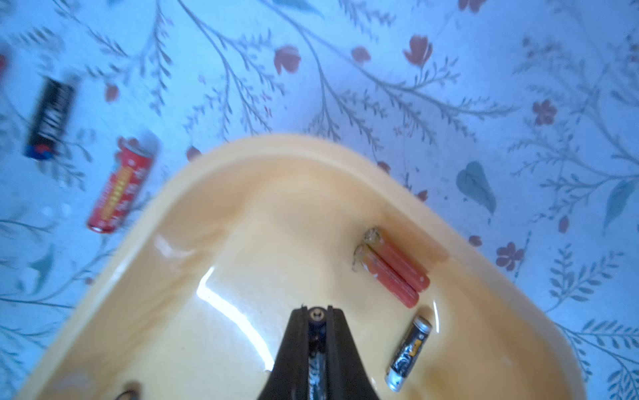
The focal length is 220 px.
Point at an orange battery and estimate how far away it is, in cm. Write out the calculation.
Location: (376, 238)
Edges: (368, 230), (427, 287)
Span in the image = √((427 − 368)² + (287 − 230)²) = 82 px
Actual span ≈ 4.5 cm
Distance from the camera = focal length × actual span ÷ span in the image = 220 × 4.5 ÷ 82 = 12.1 cm
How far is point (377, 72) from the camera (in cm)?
13.0
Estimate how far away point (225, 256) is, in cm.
13.3
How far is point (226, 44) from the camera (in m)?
0.129
